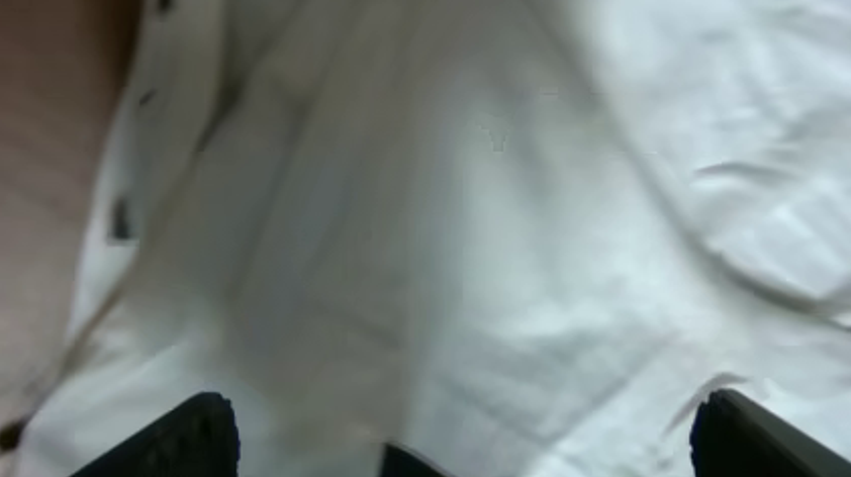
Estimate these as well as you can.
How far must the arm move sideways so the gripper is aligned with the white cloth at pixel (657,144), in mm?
right by 65mm
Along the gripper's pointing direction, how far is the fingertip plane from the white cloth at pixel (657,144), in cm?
13.7cm
